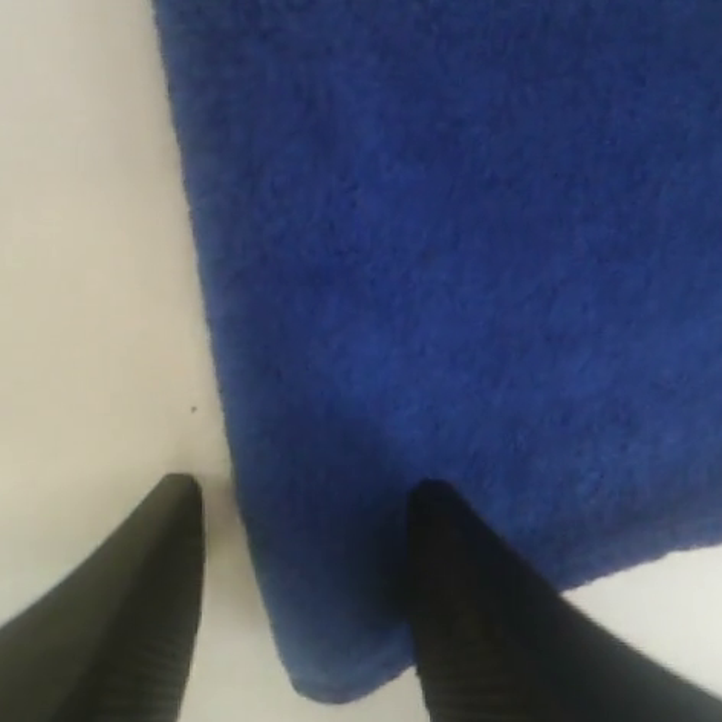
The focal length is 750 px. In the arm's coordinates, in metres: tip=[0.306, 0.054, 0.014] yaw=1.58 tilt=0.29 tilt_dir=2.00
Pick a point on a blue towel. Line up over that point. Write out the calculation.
Blue towel: at (494, 225)
Spot straight below the gripper: (292, 519)
Offset right in the image ≈ 0.033 m
Offset up in the image ≈ 0.048 m
Image right, in the arm's axes = (cos(yaw), sin(yaw)) = (cos(1.58), sin(1.58)) = (-0.009, 1.000)
Image up, in the arm's axes = (-sin(yaw), cos(yaw)) = (-1.000, -0.009)
Move = offset right · image right + offset up · image up = 0.033 · (-0.009, 1.000) + 0.048 · (-1.000, -0.009) = (-0.048, 0.033) m
Target = tip + move = (0.306, 0.054) + (-0.048, 0.033) = (0.258, 0.087) m
Length of the move = √((-0.048)² + 0.033²) = 0.058 m
Lined up before moving (within 0.02 m)? 0.058 ≥ 0.02, so no
